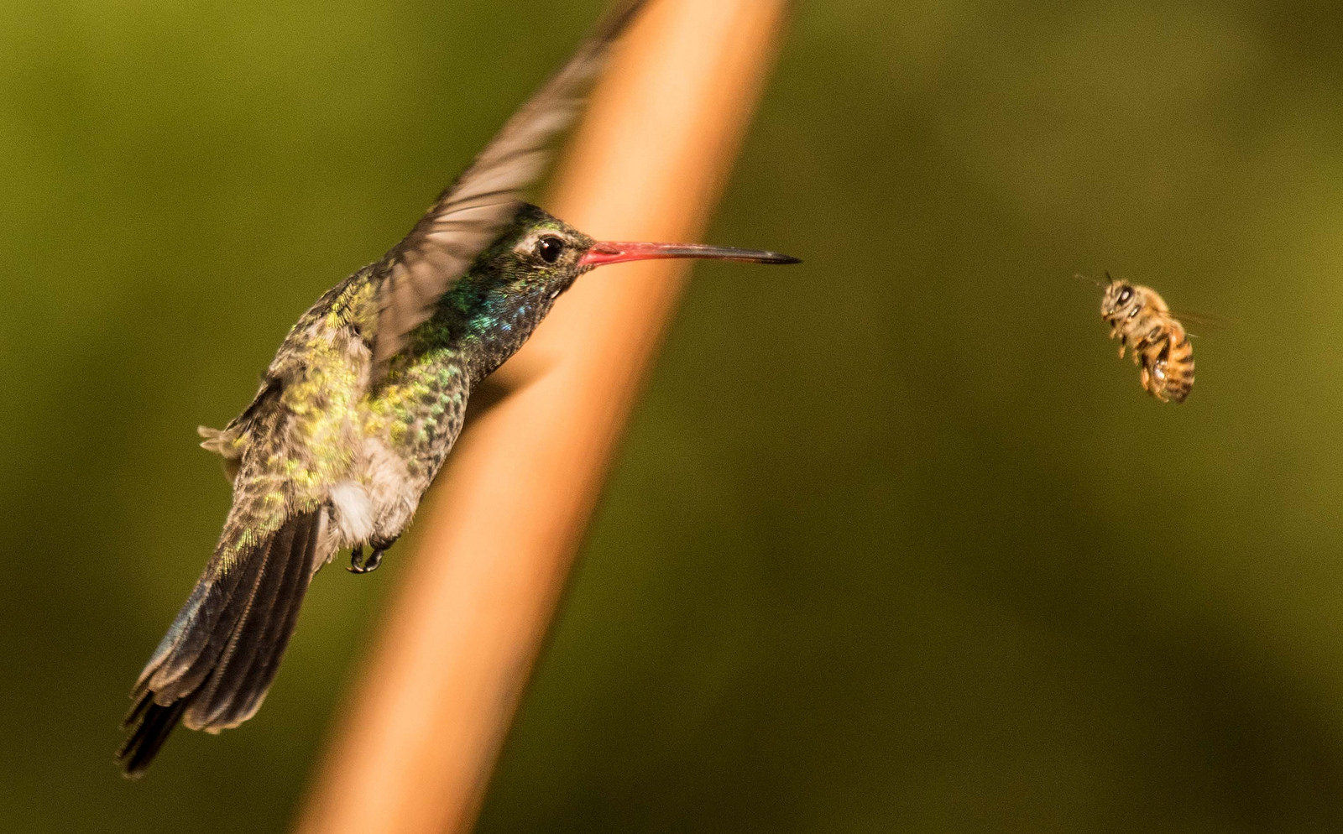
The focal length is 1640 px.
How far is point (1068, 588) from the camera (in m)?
0.195
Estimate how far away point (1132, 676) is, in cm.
19.5
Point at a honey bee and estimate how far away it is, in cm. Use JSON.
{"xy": [1150, 339], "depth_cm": 14.8}
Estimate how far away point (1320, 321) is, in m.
0.187
